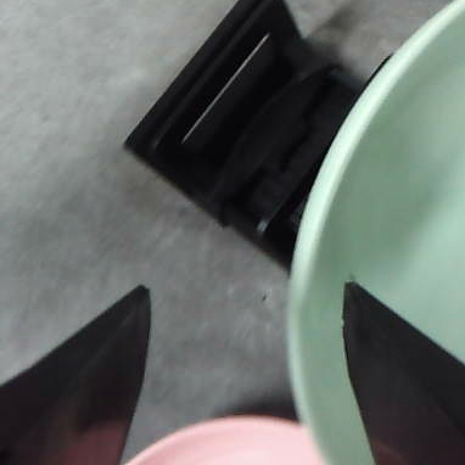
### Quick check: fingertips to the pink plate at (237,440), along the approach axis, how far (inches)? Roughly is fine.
4

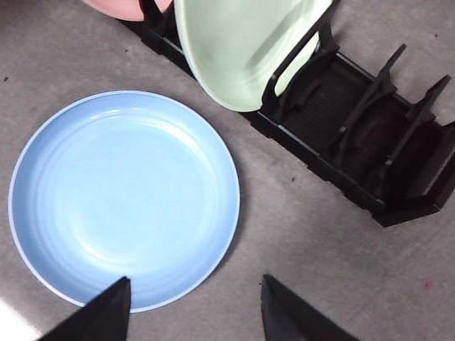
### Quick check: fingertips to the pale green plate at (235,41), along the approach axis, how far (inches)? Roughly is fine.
10

